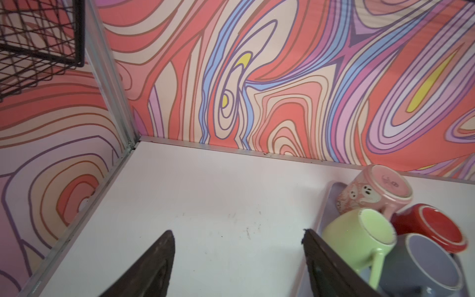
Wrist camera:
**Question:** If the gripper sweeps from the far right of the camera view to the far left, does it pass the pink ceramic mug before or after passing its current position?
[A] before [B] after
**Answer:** A

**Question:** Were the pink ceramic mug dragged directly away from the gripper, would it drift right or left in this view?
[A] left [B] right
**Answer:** B

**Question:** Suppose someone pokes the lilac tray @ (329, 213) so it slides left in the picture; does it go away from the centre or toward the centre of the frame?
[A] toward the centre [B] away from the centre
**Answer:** A

